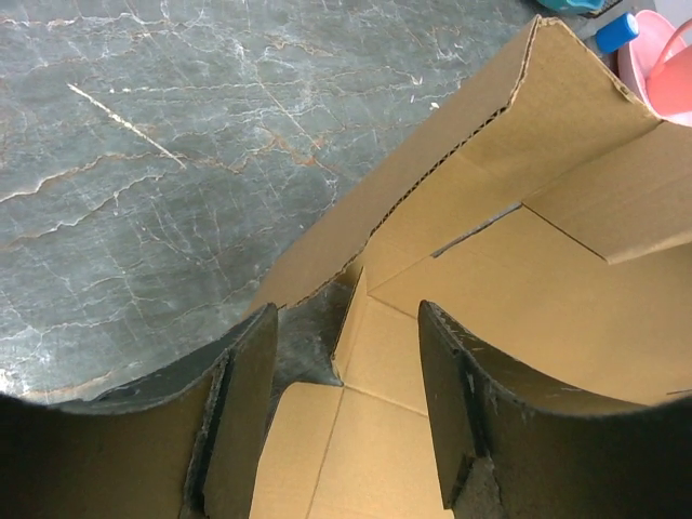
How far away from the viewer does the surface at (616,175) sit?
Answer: approx. 17.1cm
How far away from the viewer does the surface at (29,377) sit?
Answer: approx. 18.6cm
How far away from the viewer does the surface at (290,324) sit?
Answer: approx. 25.0cm
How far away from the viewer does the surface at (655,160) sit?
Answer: approx. 16.0cm
